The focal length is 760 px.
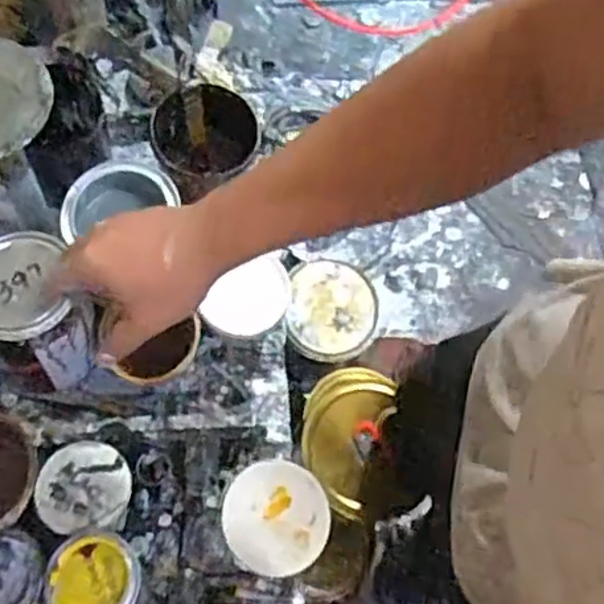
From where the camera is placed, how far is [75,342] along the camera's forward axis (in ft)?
2.305

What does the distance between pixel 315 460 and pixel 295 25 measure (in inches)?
44.12

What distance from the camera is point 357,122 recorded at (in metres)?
0.451

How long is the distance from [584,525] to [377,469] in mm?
591

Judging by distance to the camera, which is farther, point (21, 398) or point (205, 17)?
point (205, 17)

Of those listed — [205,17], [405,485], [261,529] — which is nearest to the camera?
[261,529]

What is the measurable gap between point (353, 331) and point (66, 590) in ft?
2.256

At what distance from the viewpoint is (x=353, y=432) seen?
964mm

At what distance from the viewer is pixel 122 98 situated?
2.901 ft

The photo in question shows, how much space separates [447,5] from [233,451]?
139.0 centimetres

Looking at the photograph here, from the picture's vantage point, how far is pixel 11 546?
25.09 inches

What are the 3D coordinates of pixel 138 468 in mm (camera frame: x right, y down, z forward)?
(-160, 161, 750)

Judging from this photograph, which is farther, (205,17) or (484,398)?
(205,17)

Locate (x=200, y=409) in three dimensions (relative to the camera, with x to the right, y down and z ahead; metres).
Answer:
(-0.105, 0.108, 0.789)

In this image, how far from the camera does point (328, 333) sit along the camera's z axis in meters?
1.221

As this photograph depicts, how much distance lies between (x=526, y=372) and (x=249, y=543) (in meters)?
0.273

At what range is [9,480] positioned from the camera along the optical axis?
0.676 metres

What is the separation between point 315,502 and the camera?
26.92 inches

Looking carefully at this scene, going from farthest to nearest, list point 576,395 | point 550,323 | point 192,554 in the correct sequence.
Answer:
point 192,554 > point 550,323 > point 576,395

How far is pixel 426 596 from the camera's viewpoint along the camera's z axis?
4.306 ft

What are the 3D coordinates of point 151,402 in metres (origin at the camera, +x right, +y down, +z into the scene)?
(-0.155, 0.102, 0.787)

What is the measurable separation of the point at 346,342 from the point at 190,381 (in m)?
0.470

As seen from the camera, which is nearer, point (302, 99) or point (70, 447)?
point (70, 447)
